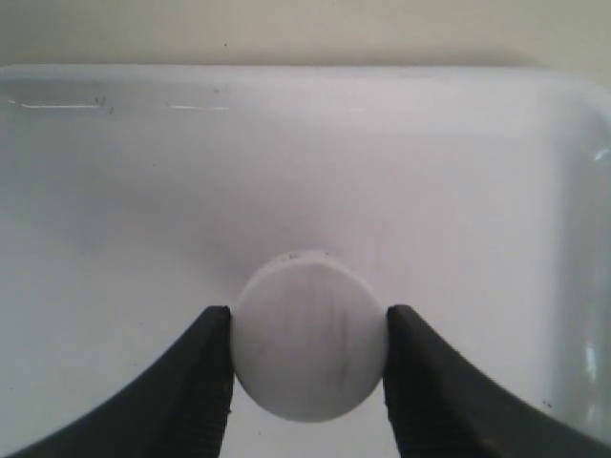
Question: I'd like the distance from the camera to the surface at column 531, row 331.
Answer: Close to 139 millimetres.

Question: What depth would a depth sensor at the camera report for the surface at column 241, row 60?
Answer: The depth is 190 millimetres.

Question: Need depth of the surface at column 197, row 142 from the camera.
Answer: Close to 185 millimetres.

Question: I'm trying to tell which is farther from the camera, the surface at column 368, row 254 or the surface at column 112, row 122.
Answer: The surface at column 112, row 122 lies farther out.

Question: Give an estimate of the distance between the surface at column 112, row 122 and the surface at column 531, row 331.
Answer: It's about 174 millimetres.

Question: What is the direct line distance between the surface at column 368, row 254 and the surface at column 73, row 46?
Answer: My estimate is 166 millimetres.

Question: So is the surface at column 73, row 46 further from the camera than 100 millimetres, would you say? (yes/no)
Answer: Yes

